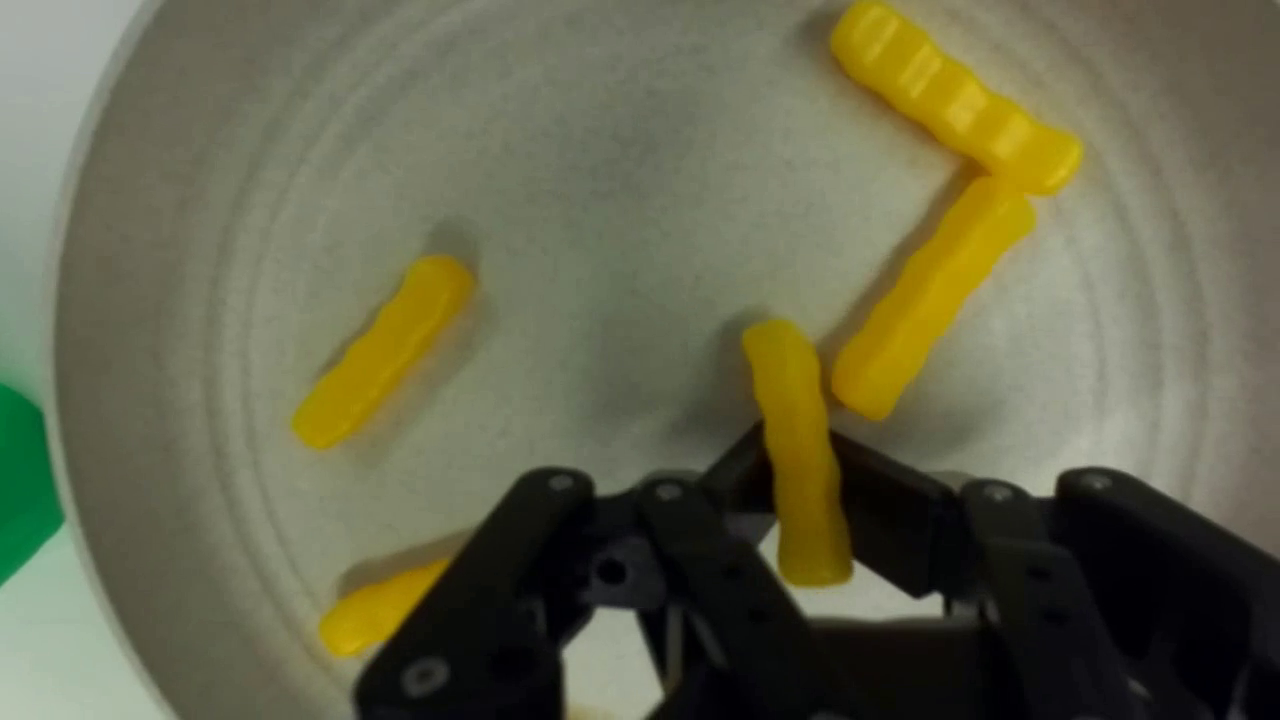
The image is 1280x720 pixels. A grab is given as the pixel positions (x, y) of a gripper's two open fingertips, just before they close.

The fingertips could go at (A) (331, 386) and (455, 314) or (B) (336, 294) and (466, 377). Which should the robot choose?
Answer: B

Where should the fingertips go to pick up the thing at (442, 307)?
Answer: [[330, 299], [451, 401]]

